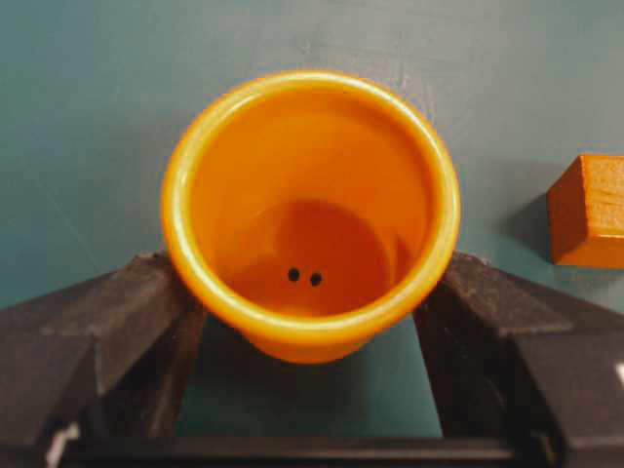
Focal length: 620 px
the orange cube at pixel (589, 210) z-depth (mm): 165
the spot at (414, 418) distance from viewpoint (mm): 168
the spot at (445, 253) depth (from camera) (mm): 114
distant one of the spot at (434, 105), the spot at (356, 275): spot at (434, 105)
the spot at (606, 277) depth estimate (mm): 183
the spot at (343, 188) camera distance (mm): 157
